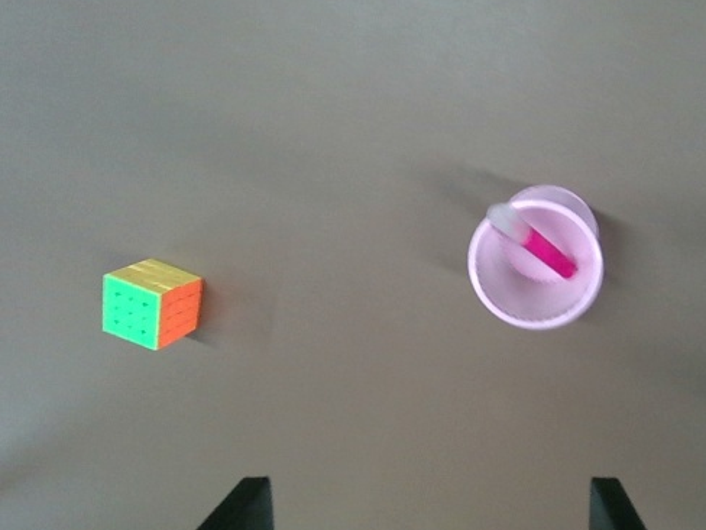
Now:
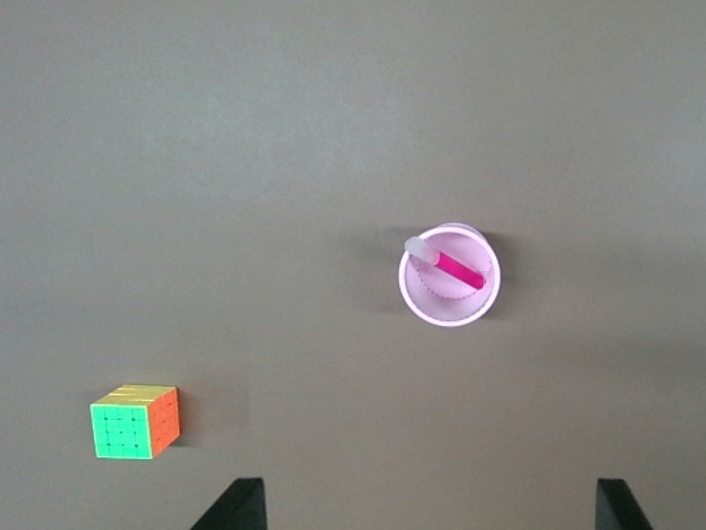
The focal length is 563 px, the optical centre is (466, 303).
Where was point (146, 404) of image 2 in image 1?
[162, 292]
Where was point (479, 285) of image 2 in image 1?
[570, 275]
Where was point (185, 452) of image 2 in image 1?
[197, 349]
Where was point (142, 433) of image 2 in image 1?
[151, 321]
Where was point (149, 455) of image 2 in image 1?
[154, 346]
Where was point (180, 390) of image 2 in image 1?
[205, 282]
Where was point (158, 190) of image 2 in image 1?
[225, 48]
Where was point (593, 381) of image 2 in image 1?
[667, 424]
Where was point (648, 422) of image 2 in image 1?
out of view
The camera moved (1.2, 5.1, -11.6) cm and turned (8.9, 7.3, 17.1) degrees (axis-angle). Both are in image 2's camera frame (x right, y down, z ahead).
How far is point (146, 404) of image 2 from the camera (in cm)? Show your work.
In image 1: (162, 292)
Lens distortion: small
Without the rotation = (162, 292) rotated by (-8.9, -7.3, -17.1) degrees = (80, 493)
Parallax in y = 493 − 404 = 89 px
Pixels from centre = 493 − 303 = 190 px
Depth = (focal length × move down − pixels from centre × move ahead) / parallax = (563 × 5.1 − 190 × (-11.6)) / 89 = (2871.3 − (-2204)) / 89 = 5075.3 / 89 = 57.0 cm
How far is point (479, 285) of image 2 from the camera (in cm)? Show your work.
In image 1: (570, 275)
Lens distortion: small
Without the rotation = (570, 275) rotated by (-8.9, -7.3, -17.1) degrees = (498, 343)
Parallax in y = 343 − 285 = 58 px
Pixels from centre = 343 − 303 = 40 px
Depth = (focal length × move down − pixels from centre × move ahead) / parallax = (563 × 5.1 − 40 × (-11.6)) / 58 = (2871.3 − (-464)) / 58 = 3335.3 / 58 = 57.5 cm
